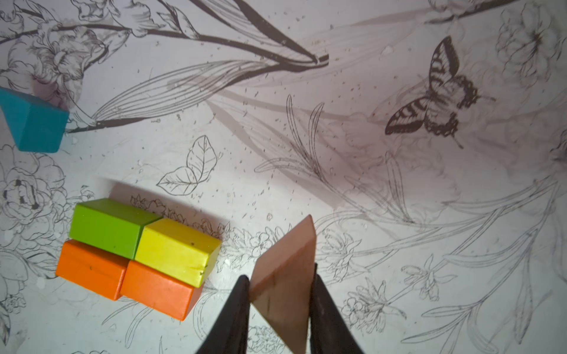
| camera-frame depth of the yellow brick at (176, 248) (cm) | 16.4 |
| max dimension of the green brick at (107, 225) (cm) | 6.1 |
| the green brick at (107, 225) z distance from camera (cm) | 16.8 |
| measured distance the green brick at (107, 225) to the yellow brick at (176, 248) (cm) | 6.2 |
